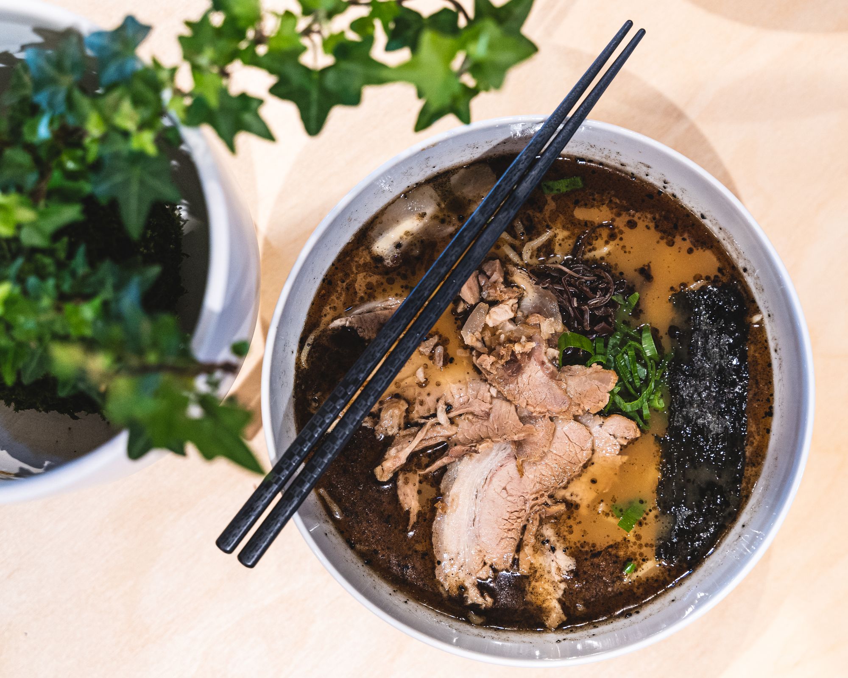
**Pick the farther one: the sliced pork near x=497, y=505 or the pair of chopsticks near x=406, y=313. Answer in a sentence.**
The sliced pork is the more distant one.

**What is the real-world size of the sliced pork near x=497, y=505 at its longest, in millimeters? Answer in a sentence.**
I make the sliced pork near x=497, y=505 about 83 millimeters.

**Can u tell how long the pair of chopsticks near x=406, y=313 is
Answer in millimeters. Tell me briefly.**
About 223 millimeters.

